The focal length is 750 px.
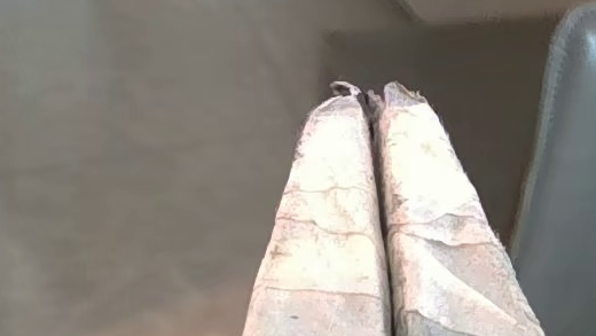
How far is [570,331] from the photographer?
39.6cm

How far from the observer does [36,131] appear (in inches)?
58.99

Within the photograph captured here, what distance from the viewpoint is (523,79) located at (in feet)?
2.132

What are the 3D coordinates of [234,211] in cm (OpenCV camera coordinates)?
(-11.3, 7.7, 133.2)

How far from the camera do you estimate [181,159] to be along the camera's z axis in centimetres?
143.9

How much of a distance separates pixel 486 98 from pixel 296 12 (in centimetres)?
134.4

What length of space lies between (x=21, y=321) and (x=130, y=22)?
93.4 centimetres

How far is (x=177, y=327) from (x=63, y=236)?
286 mm

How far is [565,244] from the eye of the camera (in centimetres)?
35.0

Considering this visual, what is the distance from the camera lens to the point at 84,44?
176.7 centimetres

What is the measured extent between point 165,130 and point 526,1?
2.395 feet

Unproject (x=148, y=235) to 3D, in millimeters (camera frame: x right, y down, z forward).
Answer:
(-255, 115, 1281)

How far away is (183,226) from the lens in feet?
4.257

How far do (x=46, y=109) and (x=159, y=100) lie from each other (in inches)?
9.21

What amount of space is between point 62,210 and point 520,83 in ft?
3.024

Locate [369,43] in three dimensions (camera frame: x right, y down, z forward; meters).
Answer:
(0.068, -0.119, 0.708)

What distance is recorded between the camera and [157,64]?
1703 mm

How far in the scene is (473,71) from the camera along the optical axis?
0.661 metres
